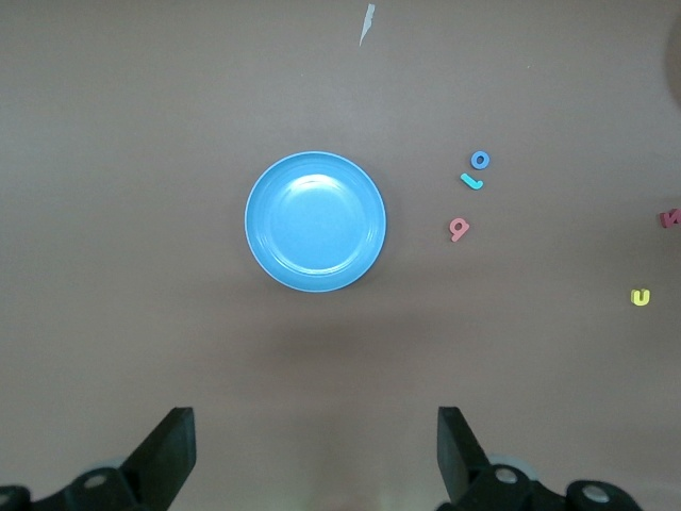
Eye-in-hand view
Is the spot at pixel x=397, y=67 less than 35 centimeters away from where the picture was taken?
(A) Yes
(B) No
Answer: B
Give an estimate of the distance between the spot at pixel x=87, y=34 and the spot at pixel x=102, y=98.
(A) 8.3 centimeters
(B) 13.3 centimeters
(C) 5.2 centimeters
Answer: A
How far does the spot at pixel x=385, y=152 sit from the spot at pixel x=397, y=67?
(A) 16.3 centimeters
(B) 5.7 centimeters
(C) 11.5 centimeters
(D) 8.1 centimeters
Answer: C
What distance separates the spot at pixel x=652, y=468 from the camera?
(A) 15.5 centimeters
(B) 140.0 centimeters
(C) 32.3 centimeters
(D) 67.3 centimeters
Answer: D
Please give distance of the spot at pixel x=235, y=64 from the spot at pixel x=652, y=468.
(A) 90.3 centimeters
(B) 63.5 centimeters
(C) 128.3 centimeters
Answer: A
